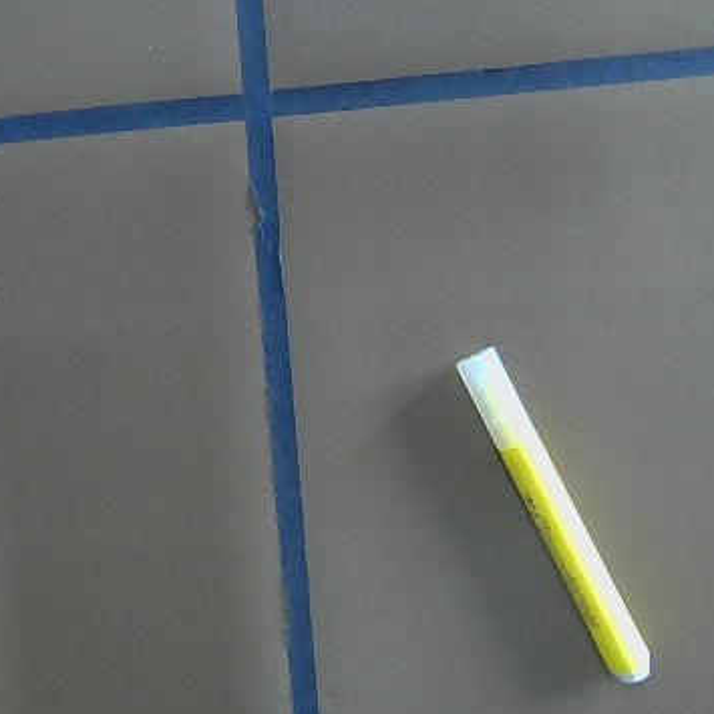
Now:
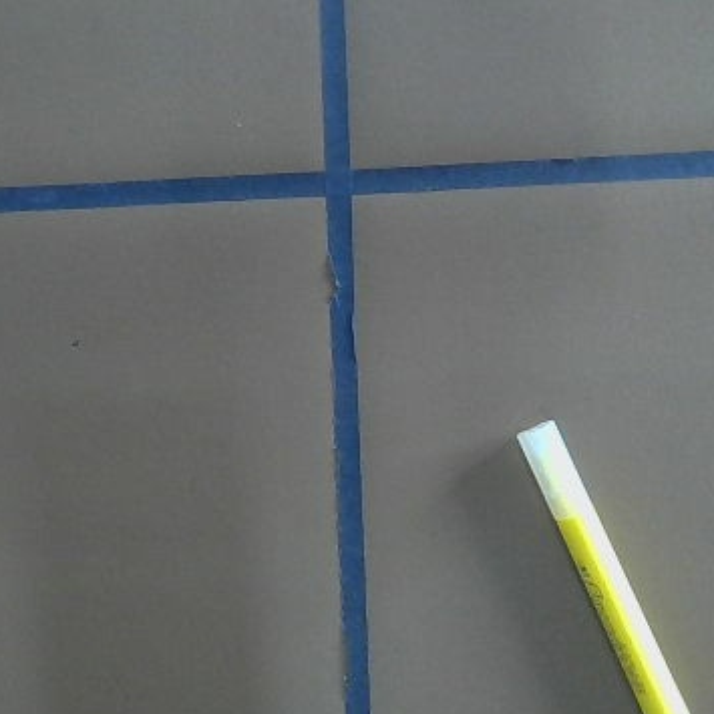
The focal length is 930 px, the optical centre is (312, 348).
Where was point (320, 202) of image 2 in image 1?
[239, 126]
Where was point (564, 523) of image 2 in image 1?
[507, 453]
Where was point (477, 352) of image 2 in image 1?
[412, 279]
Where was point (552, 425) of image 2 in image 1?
[491, 351]
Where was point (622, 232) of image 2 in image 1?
[560, 144]
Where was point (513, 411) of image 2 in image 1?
[451, 338]
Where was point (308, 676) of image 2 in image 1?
[249, 625]
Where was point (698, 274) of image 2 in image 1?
[642, 185]
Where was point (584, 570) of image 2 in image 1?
[530, 502]
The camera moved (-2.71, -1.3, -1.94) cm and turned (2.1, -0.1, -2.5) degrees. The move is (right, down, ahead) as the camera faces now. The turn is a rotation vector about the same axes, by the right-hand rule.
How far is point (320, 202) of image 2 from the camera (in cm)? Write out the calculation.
Match in image 1: (239, 126)
Lens distortion: small
With the camera's turn undone = (239, 126) rotated by (-2.1, 0.1, 2.5) degrees = (250, 159)
Disparity in x = 250 - 320 = -70 px
Pixels from centre = 250 - 312 = -62 px
Depth = (focal length · move right - pixels from centre · move ahead) / disparity = (930 · (-2.71) - (-62) · (-1.94)) / (-70) = (-2520.3 - 120.28) / (-70) = -2640.58 / (-70) = 37.7 cm
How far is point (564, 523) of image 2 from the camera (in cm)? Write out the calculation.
Match in image 1: (507, 453)
Lens distortion: small
With the camera's turn undone = (507, 453) rotated by (-2.1, 0.1, 2.5) degrees = (504, 496)
Disparity in x = 504 - 564 = -60 px
Pixels from centre = 504 - 312 = 192 px
Depth = (focal length · move right - pixels from centre · move ahead) / disparity = (930 · (-2.71) - 192 · (-1.94)) / (-60) = (-2520.3 - (-372.48)) / (-60) = -2147.82 / (-60) = 35.8 cm
